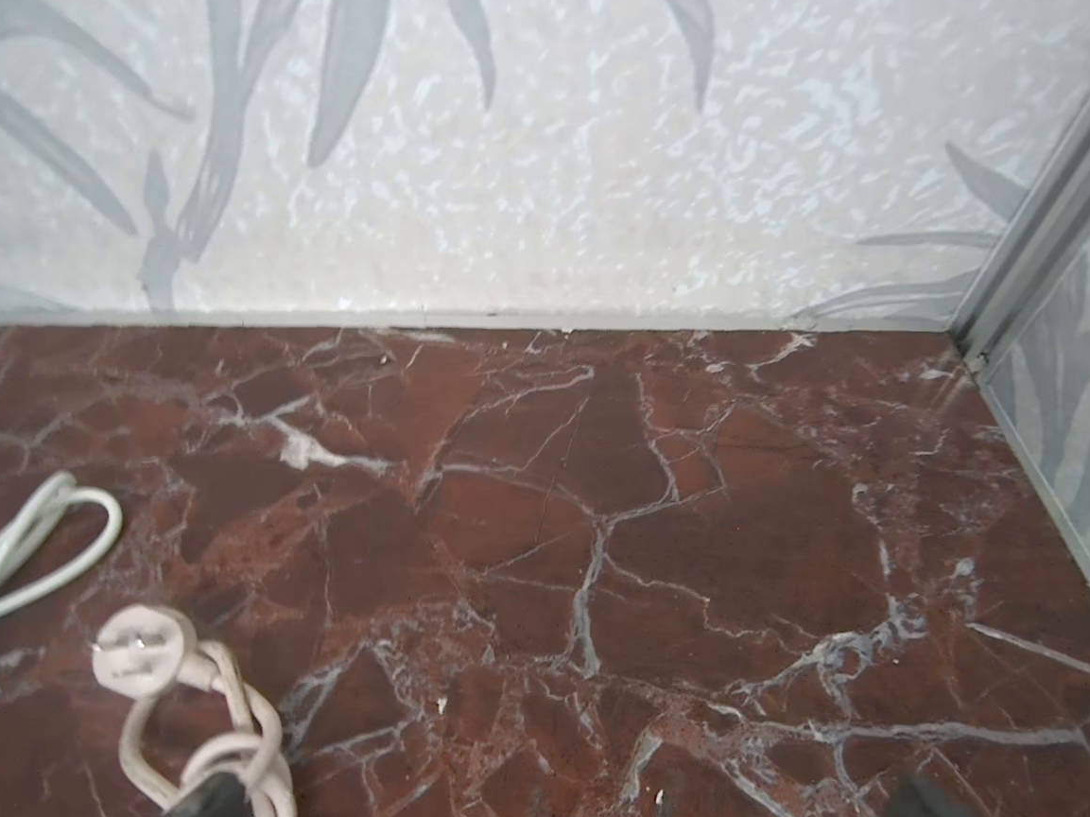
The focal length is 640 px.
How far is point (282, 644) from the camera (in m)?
0.305
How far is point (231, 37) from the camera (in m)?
0.348
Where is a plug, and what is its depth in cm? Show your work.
Location: (143, 643)
Edges: (106, 623), (179, 677)
Size in pixels = √((179 - 106)² + (677 - 623)²) = 91 px
Actual size ≈ 3.8 cm
Distance from the camera = focal length × actual size / size in pixels = 640 × 3.8 / 91 = 26.7 cm
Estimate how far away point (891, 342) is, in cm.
45.1
